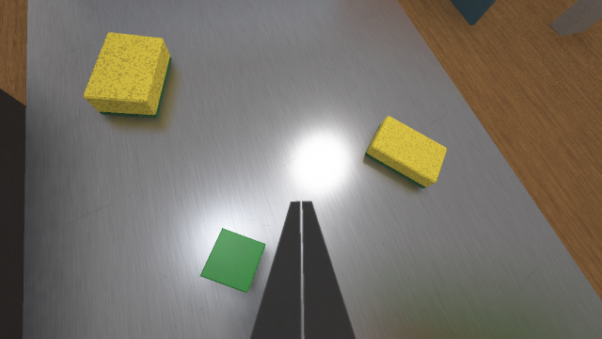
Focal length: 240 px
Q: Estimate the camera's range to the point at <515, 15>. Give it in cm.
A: I'd say 199.1 centimeters.
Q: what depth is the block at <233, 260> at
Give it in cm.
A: Close to 24.3 centimeters.
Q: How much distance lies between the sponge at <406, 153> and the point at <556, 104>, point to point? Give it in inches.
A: Just about 82.9 inches.
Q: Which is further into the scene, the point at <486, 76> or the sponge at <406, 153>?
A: I think the point at <486, 76>.
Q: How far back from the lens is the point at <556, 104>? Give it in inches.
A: 65.0 inches.
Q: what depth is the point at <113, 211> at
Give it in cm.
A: The point at <113, 211> sits about 28.7 centimeters away.
